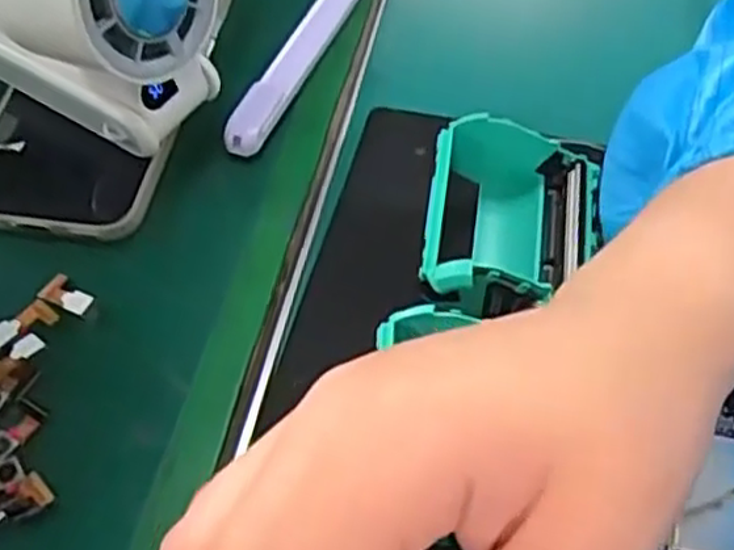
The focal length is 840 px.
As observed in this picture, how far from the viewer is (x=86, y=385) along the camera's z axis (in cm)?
28.7

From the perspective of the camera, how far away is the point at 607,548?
14.7cm

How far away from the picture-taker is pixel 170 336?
29.9 centimetres

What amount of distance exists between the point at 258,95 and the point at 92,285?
0.11m

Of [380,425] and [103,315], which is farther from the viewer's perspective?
[103,315]

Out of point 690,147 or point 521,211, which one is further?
point 521,211

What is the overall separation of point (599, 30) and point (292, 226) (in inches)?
25.07

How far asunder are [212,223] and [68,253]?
5.4 cm

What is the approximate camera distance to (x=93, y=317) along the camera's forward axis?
0.991 ft

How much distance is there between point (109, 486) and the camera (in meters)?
0.27

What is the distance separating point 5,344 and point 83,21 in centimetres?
11.4

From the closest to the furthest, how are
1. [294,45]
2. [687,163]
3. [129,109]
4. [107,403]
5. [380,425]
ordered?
[380,425], [687,163], [107,403], [129,109], [294,45]

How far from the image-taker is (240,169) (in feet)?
1.13

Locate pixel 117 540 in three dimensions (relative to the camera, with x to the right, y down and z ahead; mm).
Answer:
(-77, 82, 260)

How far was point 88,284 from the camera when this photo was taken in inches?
12.19

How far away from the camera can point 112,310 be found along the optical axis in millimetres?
304

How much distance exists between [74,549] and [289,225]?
140 millimetres

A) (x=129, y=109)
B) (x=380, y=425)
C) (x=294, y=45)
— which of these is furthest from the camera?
(x=294, y=45)

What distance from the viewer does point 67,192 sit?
397 mm

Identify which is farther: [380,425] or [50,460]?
[50,460]

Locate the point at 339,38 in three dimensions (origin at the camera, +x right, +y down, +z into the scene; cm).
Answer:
(-1.3, -11.0, 39.0)

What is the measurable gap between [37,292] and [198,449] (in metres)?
0.09

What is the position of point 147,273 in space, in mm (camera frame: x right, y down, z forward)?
(-81, 0, 312)
